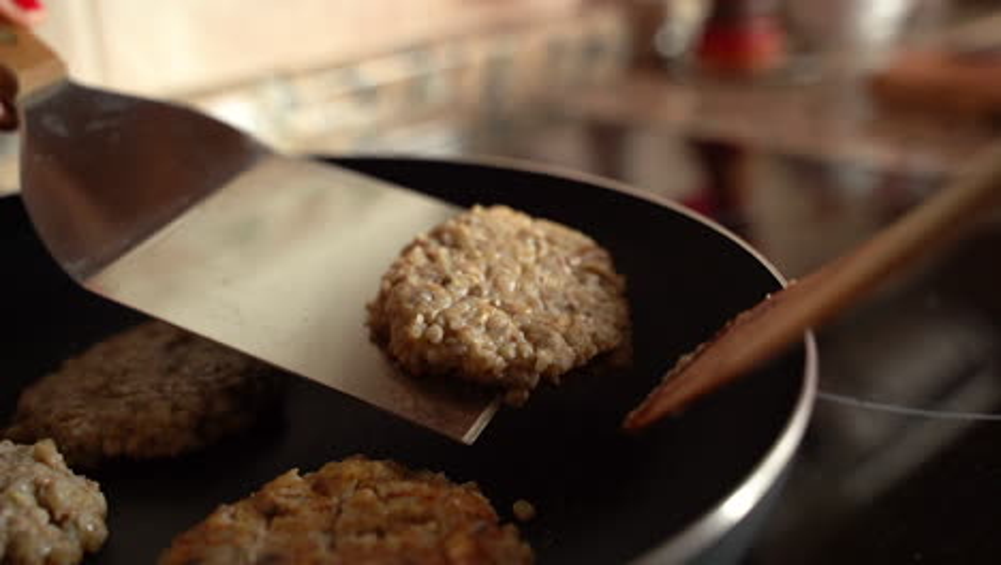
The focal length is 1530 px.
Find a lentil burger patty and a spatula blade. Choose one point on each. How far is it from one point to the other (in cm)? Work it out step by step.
Lentil burger patty: pixel (144, 396), depth ≈ 41.7 cm
Spatula blade: pixel (232, 242), depth ≈ 43.0 cm
Offset across the image ≈ 4.8 cm
Depth offset = 43.0 − 41.7 = 1.3 cm
Straight-line distance = √(offset across the image² + depth offset²) = √(4.8² + 1.3²) = 5.0 cm
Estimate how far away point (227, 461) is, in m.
0.42
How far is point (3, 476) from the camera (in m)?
0.37
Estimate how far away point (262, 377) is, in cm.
43.2
